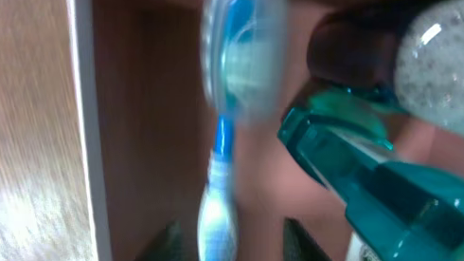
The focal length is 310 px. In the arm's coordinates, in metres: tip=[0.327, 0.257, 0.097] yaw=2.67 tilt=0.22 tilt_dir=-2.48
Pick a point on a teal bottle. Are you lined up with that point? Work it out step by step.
Teal bottle: at (444, 231)
Where the gripper would land: (209, 142)
Gap right in the image ≈ 0.049 m
Gap up in the image ≈ 0.017 m (as if seen from straight overhead; perspective puts the point's pixel below the landing spot)
Image right, in the arm's axes = (cos(yaw), sin(yaw)) = (cos(2.67), sin(2.67)) = (-0.891, 0.454)
Image up, in the arm's axes = (-sin(yaw), cos(yaw)) = (-0.454, -0.891)
Move = gap right * image right + gap up * image up = 0.049 * (-0.891, 0.454) + 0.017 * (-0.454, -0.891) = (-0.051, 0.007) m
Goal = tip + move = (0.327, 0.257) + (-0.051, 0.007) = (0.276, 0.264) m
Length of the move = sqrt((-0.051)^2 + 0.007^2) = 0.051 m
Lined up (within 0.02 m)? 0.051 >= 0.02, so no
